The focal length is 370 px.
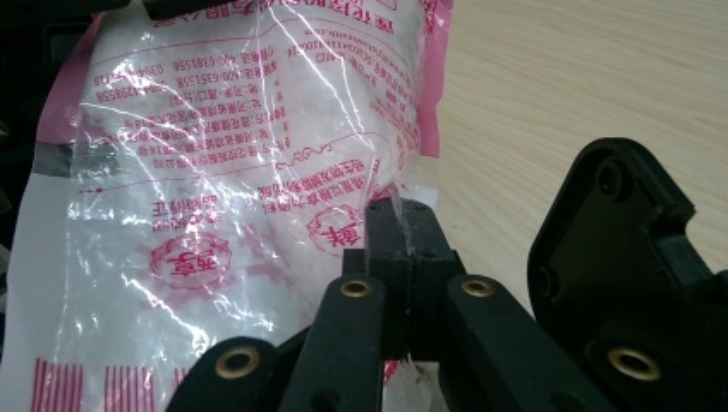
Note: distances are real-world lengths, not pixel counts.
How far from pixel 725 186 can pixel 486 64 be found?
0.231 m

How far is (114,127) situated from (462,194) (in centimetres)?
23.0

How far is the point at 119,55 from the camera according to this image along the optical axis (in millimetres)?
160

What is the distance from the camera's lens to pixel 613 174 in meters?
0.073

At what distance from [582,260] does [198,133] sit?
15.3 centimetres

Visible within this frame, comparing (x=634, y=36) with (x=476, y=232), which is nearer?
(x=476, y=232)

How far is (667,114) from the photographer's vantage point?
0.962ft

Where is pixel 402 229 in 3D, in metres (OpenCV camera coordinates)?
(0.010, 0.006, 0.098)

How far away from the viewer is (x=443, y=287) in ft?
0.263

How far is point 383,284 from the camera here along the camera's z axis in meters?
0.075

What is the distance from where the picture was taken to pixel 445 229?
0.278m

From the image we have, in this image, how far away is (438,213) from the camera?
0.288m

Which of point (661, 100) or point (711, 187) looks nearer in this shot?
point (711, 187)

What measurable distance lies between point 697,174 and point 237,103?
30.0 centimetres

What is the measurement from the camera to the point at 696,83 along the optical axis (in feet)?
1.005

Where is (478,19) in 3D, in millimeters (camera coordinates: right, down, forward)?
(142, -230, 459)

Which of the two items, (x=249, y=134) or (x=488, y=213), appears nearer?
(x=249, y=134)
